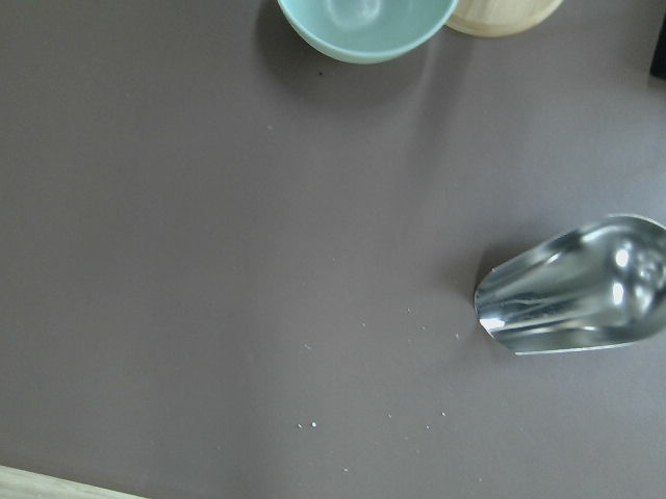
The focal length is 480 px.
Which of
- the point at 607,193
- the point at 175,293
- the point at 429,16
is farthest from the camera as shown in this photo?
the point at 607,193

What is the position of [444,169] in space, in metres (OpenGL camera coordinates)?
(0.087, 0.062, -0.380)

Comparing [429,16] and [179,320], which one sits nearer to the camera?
[429,16]

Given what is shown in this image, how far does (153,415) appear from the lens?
364 millimetres

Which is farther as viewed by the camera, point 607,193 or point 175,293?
point 607,193

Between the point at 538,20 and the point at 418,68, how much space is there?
0.103m

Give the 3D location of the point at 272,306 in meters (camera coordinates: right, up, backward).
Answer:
(-0.048, -0.045, -0.371)

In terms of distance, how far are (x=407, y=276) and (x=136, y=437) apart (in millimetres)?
240

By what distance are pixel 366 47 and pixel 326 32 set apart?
33 mm

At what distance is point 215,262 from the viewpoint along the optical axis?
1.206 feet

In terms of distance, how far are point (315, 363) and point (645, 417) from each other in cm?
27.5

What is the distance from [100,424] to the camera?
1.183 ft

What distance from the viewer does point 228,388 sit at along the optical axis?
1.207ft

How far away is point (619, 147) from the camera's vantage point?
1.281 ft

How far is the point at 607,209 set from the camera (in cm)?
39.0

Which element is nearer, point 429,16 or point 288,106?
point 429,16

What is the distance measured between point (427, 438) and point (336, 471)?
7.5cm

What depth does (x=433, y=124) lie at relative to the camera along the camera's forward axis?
0.380 meters

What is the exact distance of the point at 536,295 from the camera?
1.197ft

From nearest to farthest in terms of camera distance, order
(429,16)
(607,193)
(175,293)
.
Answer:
(429,16) → (175,293) → (607,193)

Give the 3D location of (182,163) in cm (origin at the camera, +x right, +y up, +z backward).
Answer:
(-11.5, 6.4, -36.6)

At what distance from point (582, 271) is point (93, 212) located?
0.369 meters

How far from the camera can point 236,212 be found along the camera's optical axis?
369mm
